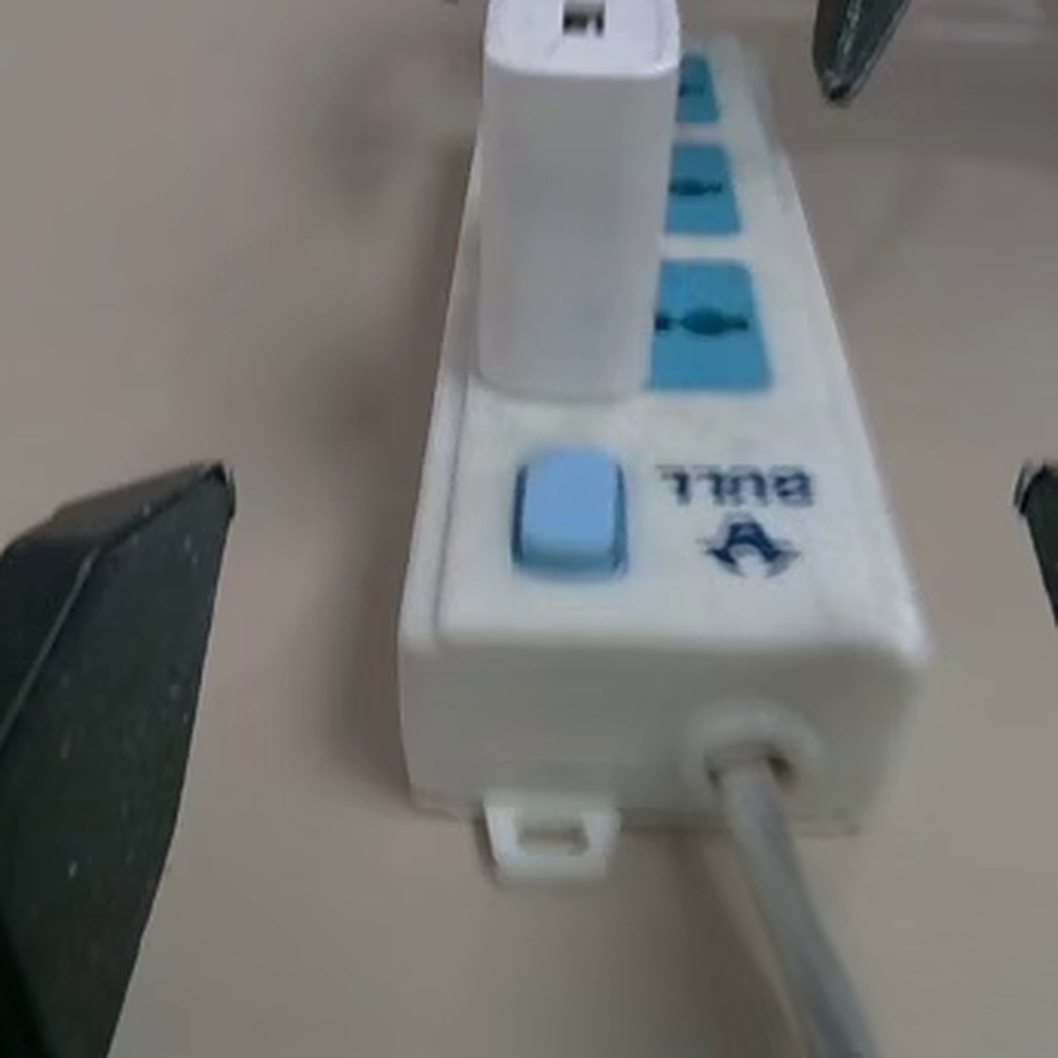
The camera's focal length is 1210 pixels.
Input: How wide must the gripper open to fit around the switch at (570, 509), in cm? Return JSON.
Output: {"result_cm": 1.2}
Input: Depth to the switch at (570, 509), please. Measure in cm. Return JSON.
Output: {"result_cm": 13.7}
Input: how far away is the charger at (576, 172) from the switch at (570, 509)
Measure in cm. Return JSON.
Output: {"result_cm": 3.8}
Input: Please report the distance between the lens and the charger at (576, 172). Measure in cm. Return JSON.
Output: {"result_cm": 13.5}
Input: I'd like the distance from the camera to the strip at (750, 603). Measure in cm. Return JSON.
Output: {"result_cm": 13.1}
